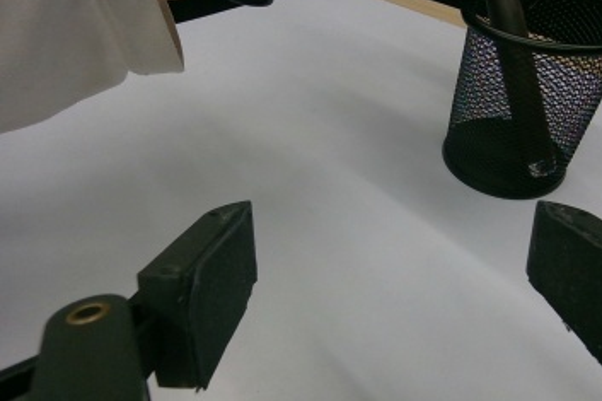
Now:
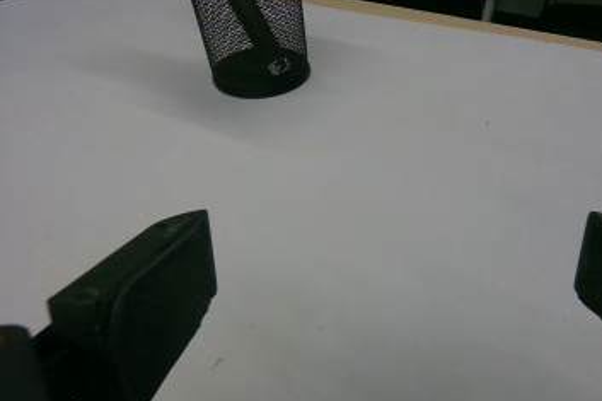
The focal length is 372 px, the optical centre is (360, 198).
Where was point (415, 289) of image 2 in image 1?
out of view
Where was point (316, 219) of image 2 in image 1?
out of view
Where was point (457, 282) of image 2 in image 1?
out of view
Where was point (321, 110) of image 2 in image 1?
hidden
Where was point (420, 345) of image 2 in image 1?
out of view
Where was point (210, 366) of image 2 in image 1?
out of view
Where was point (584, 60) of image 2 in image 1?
out of view
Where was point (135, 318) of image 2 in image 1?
on the gripper
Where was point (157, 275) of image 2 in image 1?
on the gripper
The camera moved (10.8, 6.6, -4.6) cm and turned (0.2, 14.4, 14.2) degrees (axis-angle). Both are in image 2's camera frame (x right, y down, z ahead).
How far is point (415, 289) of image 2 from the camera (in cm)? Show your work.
In image 1: out of view, so can't triangulate
Estimated depth: about 17.4 cm
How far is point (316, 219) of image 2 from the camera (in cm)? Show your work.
In image 1: out of view, so can't triangulate
Estimated depth: about 20.5 cm
